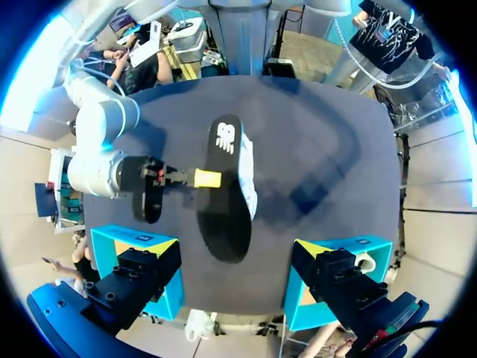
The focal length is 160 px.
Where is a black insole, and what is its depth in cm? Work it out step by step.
Position in the image: (222, 210)
Opposite edges: (198, 191), (240, 187)
Apparent size = √((240 − 198)² + (191 − 187)²) = 42 px
True size ≈ 6.8 cm
Depth = focal length × true size ÷ apparent size = 160 × 6.8 ÷ 42 = 25.9 cm
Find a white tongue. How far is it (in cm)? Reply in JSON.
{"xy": [249, 186], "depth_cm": 40.8}
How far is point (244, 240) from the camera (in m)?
0.241
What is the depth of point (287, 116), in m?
0.518
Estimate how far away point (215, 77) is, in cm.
54.9
